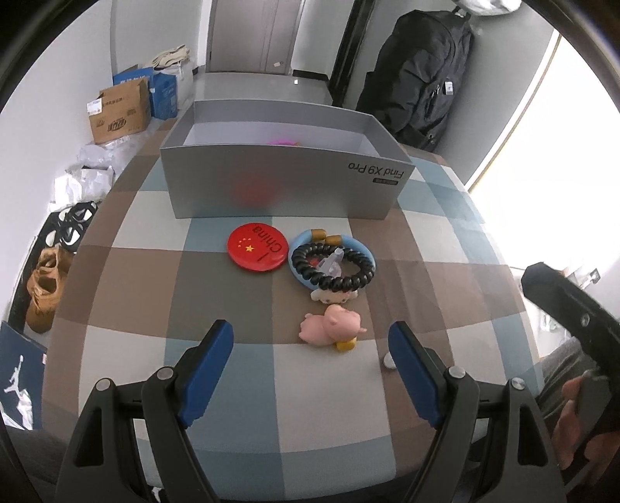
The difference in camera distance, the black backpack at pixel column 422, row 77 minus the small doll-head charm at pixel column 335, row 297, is 18.1 centimeters.
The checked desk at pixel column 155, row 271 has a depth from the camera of 13.4 centimeters.
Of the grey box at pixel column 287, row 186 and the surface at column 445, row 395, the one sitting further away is the grey box at pixel column 287, row 186.
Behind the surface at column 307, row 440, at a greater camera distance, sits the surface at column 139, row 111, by 52.0 centimeters.
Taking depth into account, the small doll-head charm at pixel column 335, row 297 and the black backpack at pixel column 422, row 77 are 47.4 centimeters apart.
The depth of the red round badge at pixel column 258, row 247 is 15.5 centimeters.
